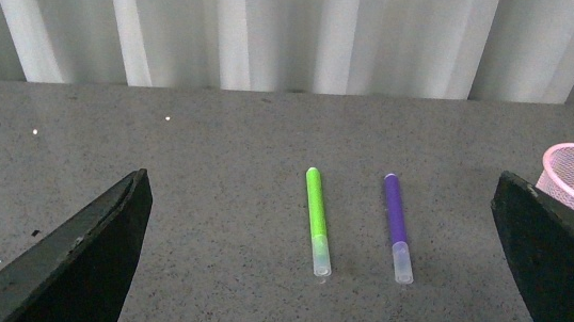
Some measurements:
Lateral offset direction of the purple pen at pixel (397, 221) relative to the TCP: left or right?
Right for the purple pen at pixel (397, 221).
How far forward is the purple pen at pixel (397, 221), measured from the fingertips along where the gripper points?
Looks like 23 centimeters.
